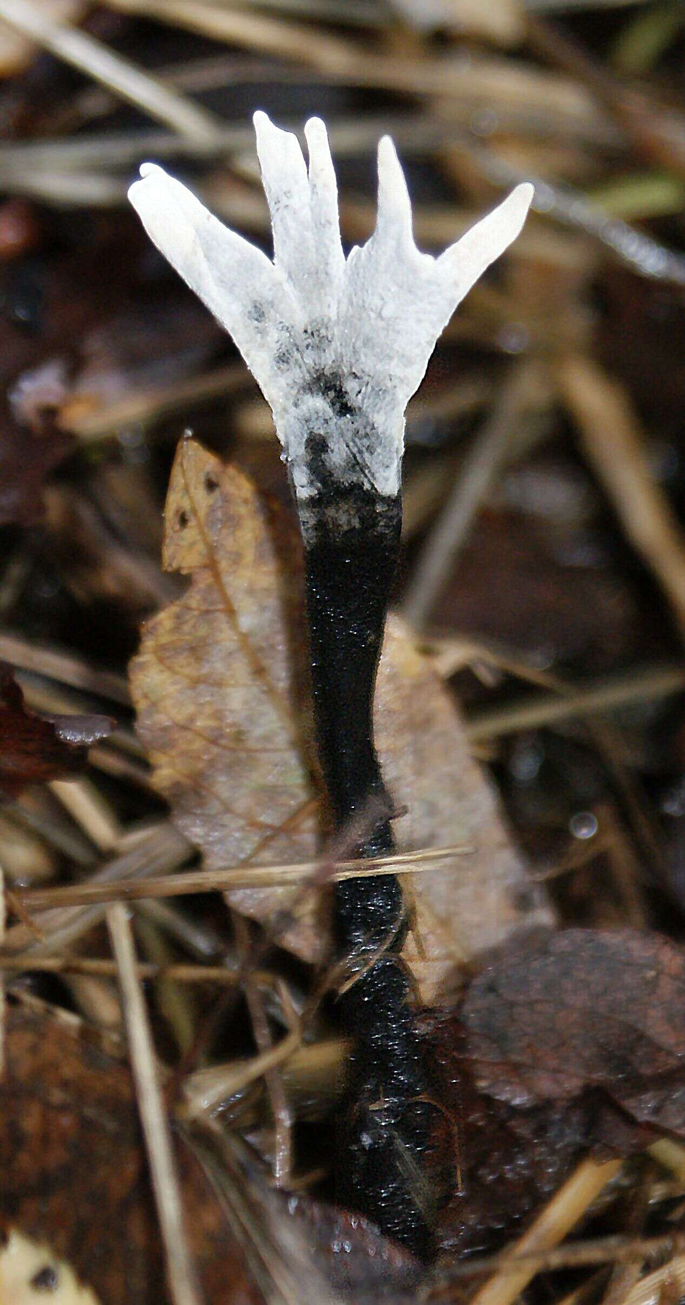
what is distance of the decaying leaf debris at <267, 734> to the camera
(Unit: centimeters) about 6.7 centimeters
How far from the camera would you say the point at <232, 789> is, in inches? about 2.6 inches
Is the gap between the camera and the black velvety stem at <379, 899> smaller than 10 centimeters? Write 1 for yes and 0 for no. 1
